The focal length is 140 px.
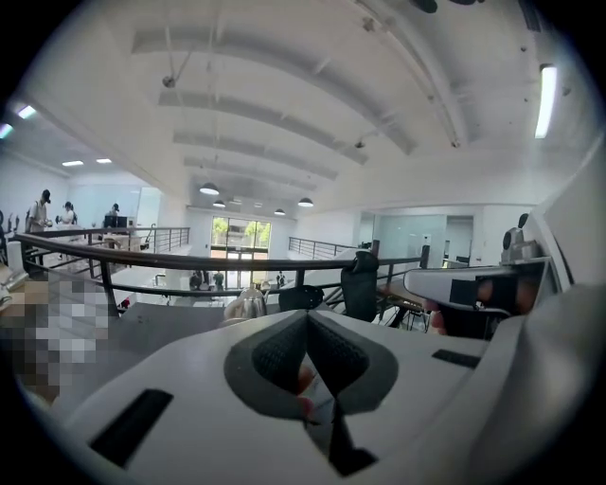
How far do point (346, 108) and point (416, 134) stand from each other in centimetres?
171.0

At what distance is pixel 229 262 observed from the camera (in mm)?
821

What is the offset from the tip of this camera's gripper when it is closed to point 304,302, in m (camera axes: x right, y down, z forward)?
(-0.010, 0.360, 0.778)

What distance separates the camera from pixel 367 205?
4080mm

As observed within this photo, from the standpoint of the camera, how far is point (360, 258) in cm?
103.0

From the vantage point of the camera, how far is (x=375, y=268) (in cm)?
114.4

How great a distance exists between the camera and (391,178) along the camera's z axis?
3.417 metres

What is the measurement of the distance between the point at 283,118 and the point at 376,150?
2549 millimetres

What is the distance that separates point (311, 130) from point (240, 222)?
5175mm

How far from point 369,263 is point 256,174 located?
5.511 metres

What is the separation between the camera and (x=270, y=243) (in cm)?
725.4

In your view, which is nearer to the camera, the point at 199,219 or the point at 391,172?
the point at 391,172

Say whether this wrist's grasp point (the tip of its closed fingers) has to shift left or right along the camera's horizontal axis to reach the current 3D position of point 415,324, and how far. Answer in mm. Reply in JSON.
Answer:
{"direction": "right", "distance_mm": 1773}

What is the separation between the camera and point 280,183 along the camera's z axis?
5.751m

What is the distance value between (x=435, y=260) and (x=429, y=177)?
274.1 cm

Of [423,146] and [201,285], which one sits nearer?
[423,146]

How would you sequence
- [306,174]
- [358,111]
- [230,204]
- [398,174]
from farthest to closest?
[230,204]
[306,174]
[398,174]
[358,111]

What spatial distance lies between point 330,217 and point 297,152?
9.141ft

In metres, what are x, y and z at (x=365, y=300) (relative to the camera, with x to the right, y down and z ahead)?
(0.497, 0.499, 1.061)

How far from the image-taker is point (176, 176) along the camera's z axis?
3712 millimetres

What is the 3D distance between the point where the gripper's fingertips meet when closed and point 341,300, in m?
1.390

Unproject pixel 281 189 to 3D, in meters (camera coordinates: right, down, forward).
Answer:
(-1.129, -2.430, 6.735)

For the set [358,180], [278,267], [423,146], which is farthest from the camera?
[358,180]

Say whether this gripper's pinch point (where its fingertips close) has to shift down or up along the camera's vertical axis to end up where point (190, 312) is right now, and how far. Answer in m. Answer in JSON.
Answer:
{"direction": "down", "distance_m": 0.345}

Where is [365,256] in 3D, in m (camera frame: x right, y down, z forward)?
(0.473, 0.132, 1.070)

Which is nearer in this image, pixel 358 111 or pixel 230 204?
pixel 358 111

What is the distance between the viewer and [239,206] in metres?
6.326
